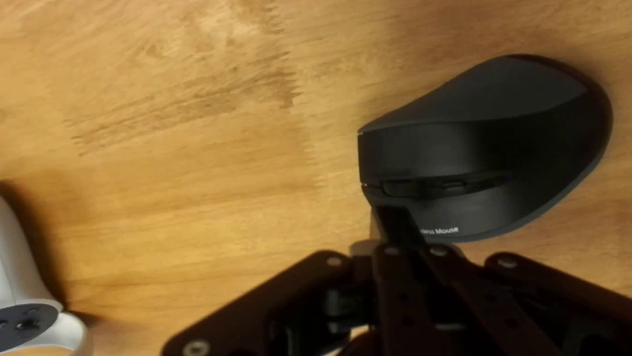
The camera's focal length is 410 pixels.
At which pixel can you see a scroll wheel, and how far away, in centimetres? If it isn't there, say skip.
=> (400, 189), 17.8 cm
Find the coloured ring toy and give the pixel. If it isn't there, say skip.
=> skip
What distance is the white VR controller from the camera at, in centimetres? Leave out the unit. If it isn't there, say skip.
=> 24.7
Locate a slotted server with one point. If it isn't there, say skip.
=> skip
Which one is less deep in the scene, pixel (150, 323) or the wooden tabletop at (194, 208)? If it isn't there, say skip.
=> wooden tabletop at (194, 208)
